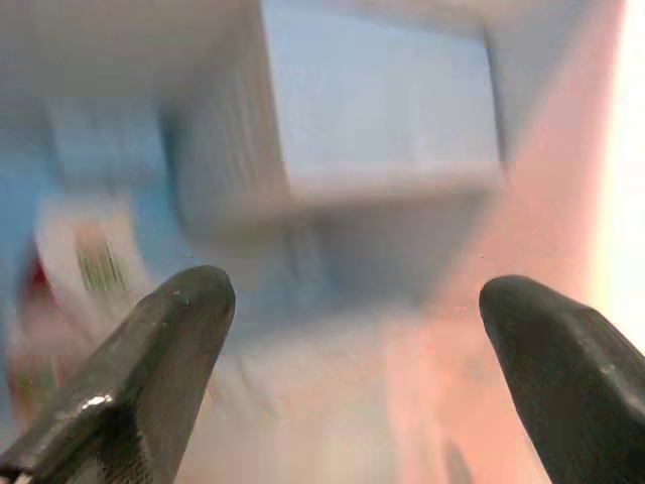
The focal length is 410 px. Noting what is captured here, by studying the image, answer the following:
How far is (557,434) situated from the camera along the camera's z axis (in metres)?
0.072

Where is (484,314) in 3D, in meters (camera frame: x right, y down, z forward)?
(0.038, 0.018, 0.099)

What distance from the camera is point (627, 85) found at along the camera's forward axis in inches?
8.91

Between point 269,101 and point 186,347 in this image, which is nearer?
point 186,347

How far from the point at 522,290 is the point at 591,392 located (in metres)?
0.026

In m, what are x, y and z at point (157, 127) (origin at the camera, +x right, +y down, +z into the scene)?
(-0.150, -0.101, 0.363)

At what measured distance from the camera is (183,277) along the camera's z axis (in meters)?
0.084

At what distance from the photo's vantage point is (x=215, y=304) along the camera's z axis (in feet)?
0.289

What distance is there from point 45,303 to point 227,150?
0.131 metres

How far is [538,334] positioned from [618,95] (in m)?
0.222

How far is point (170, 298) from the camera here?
0.075m

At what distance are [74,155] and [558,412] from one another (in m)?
0.378

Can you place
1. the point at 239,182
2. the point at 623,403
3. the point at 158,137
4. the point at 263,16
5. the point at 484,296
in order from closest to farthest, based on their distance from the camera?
the point at 623,403 < the point at 484,296 < the point at 263,16 < the point at 239,182 < the point at 158,137

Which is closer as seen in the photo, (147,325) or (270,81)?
(147,325)

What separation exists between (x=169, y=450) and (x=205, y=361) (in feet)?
0.060

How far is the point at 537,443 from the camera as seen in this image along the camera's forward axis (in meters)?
0.078

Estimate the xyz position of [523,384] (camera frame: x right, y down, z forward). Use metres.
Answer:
(0.040, 0.029, 0.083)

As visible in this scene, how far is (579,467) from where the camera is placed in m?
0.067

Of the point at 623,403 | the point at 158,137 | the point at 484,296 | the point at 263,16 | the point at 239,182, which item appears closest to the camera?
the point at 623,403

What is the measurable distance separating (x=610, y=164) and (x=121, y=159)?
1.191 feet

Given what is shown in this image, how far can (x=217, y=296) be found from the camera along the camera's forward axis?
0.294 ft

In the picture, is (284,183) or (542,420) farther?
(284,183)

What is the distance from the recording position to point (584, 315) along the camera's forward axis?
0.236 ft
